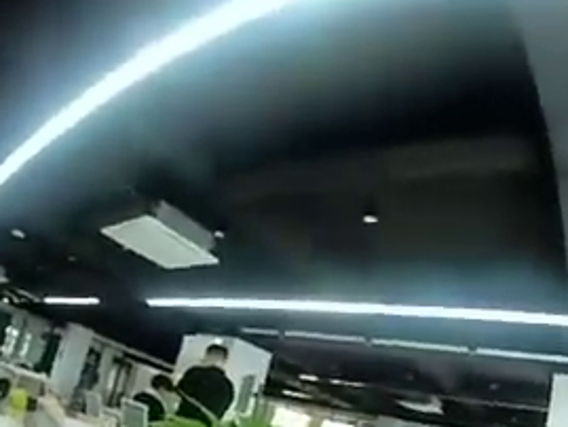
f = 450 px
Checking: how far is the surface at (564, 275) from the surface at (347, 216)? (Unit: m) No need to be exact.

around 1.8 m

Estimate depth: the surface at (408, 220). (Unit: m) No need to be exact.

around 3.1 m

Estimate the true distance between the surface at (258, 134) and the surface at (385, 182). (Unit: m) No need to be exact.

around 0.9 m

